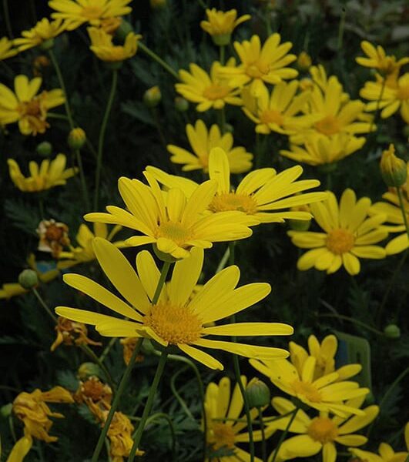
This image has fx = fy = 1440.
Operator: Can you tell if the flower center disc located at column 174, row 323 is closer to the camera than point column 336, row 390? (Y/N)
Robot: Y
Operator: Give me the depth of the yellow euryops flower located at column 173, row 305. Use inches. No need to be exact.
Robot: 14 inches
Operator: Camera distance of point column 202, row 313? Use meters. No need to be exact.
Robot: 0.36 meters
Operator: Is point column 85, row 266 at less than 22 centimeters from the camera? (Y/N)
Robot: N
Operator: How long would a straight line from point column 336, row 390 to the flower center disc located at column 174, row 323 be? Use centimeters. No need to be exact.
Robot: 10 centimeters
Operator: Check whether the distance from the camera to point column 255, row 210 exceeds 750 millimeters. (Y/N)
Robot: N
